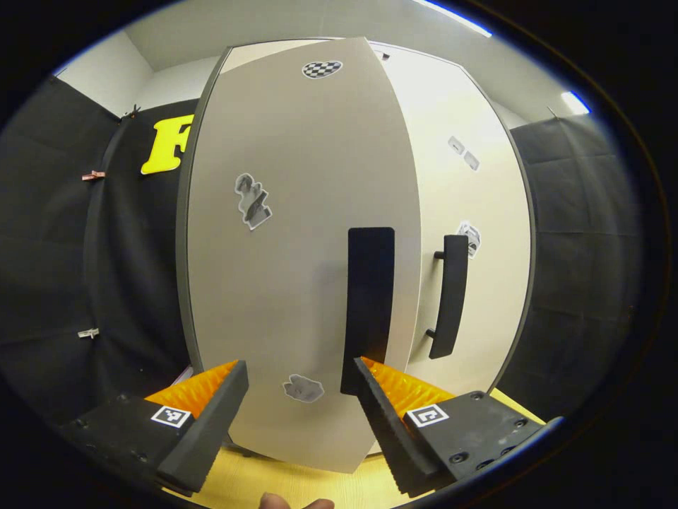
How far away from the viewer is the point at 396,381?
11.0 centimetres

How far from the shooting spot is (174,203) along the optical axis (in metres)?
0.631

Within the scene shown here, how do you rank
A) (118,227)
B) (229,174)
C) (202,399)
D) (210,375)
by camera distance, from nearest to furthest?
(202,399), (210,375), (229,174), (118,227)

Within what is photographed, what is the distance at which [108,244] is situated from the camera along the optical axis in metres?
0.520

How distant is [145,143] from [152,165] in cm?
15.4

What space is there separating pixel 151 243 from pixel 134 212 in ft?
0.542

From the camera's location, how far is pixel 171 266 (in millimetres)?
635

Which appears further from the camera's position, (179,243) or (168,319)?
(168,319)

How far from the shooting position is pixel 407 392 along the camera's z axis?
3.80 inches

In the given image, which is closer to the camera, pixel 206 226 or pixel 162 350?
pixel 206 226

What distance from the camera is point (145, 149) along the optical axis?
0.564 meters

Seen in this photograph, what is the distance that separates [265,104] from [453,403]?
33.6 cm

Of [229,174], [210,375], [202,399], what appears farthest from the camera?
[229,174]

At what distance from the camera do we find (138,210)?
575 mm

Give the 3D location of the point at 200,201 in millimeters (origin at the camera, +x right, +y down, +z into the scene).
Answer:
(-161, -73, 225)

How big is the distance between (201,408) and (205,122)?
35.7 cm

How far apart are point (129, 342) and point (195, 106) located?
3.943 feet

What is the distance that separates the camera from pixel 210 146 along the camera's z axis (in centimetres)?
22.2

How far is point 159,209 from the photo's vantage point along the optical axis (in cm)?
61.0

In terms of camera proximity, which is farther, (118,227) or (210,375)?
(118,227)

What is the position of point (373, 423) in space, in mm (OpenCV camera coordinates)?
(24, 99, 87)

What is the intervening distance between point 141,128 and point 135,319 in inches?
37.22

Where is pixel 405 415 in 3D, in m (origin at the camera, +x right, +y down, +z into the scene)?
(0.033, 0.078, 0.071)
